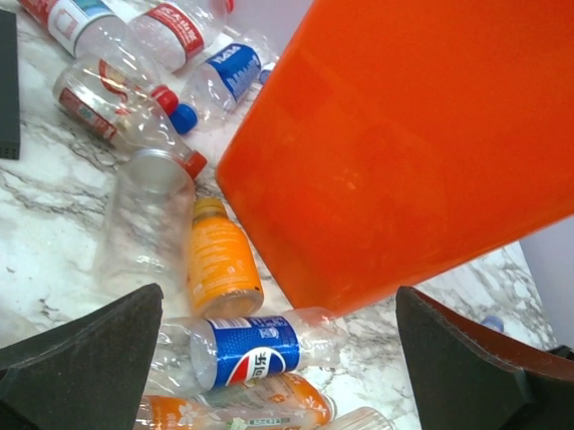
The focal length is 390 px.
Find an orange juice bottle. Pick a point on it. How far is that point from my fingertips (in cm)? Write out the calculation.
Where the fingertips would meet: at (278, 295), depth ~ 14.9 cm
Orange juice bottle: at (225, 286), depth ~ 32.9 cm
Ahead = object depth - fingertip depth = 32.9 - 14.9 = 18.0 cm
Right of the fingertips ~ -5.3 cm
Down from the fingertips ~ 1.5 cm
Total distance = sqrt(ahead**2 + right**2 + down**2) = sqrt(18.0**2 + (-5.3)**2 + 1.5**2) = 18.8 cm
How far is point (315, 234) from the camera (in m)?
0.374
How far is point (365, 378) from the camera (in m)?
0.450
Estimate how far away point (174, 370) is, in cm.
29.5
